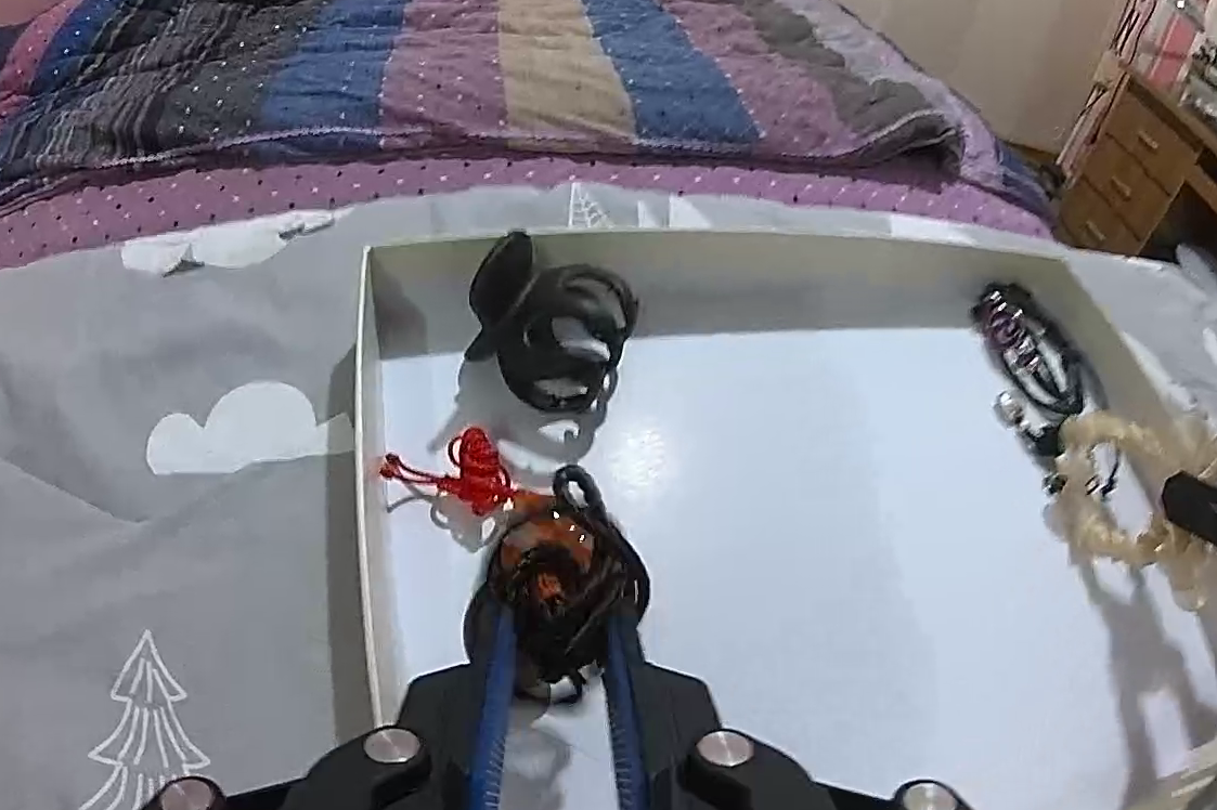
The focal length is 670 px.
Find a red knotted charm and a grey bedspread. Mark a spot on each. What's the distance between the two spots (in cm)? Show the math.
Red knotted charm: pixel (465, 472), depth ~ 18.5 cm
Grey bedspread: pixel (48, 548), depth ~ 16.7 cm
Offset in the image plane ~ 13.8 cm
Depth offset = 18.5 - 16.7 = 1.8 cm
Total distance = sqrt(offset in the image plane**2 + depth offset**2) = sqrt(13.8**2 + 1.8**2) = 13.9 cm
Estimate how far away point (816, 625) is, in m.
0.179
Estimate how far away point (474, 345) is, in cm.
21.4
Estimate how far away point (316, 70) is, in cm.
79.3
